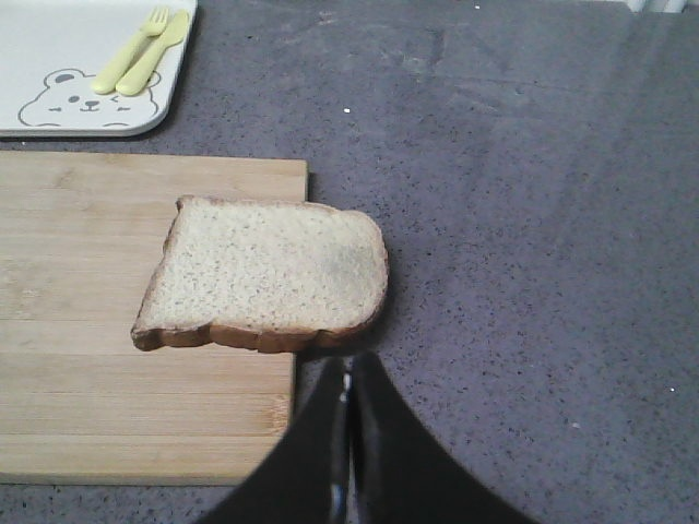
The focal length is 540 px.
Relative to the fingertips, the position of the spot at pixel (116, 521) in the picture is lower.
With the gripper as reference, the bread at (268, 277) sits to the left.
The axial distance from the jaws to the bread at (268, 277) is 189 mm.
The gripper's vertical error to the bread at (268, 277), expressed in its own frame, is 55 mm down.
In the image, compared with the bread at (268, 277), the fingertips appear lower.
